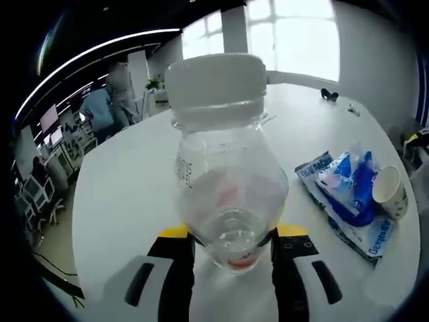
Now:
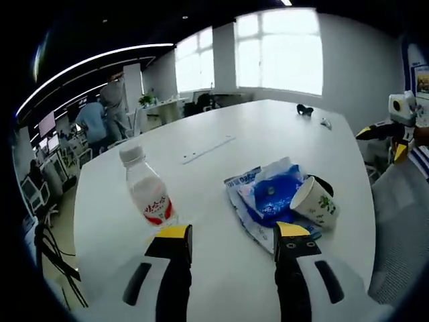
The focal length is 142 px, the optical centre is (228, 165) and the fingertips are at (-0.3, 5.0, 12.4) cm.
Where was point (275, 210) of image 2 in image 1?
[364, 205]
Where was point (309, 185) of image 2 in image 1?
[395, 177]
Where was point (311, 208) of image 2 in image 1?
[396, 201]
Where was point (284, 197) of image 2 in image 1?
[365, 189]
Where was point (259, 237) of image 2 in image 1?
[355, 239]
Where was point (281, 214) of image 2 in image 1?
[367, 210]
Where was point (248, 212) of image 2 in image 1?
[333, 208]
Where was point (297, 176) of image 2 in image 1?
[369, 164]
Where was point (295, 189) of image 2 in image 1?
[371, 180]
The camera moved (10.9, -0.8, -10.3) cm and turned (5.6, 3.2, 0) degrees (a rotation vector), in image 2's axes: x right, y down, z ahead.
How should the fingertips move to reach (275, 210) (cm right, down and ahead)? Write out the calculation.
In image 1: (364, 205)
Lens distortion: too large to triangulate
Depth by eye ≈ 23.9 cm
Right of the camera ≈ 8.6 cm
Down from the camera ≈ 8.2 cm
From the fingertips = (right, down, depth) - fingertips = (8.6, 8.2, 23.9) - (-0.3, 5.0, 12.4) = (8.9, 3.2, 11.5) cm
If I closed now, would that point be between the fingertips? no
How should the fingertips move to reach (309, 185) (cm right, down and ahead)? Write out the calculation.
In image 1: (395, 177)
Lens distortion: too large to triangulate
Depth by eye ≈ 21.3 cm
Right of the camera ≈ 13.7 cm
Down from the camera ≈ 3.5 cm
From the fingertips = (right, down, depth) - fingertips = (13.7, 3.5, 21.3) - (-0.3, 5.0, 12.4) = (14.0, -1.5, 8.9) cm
If I closed now, would that point be between the fingertips? no
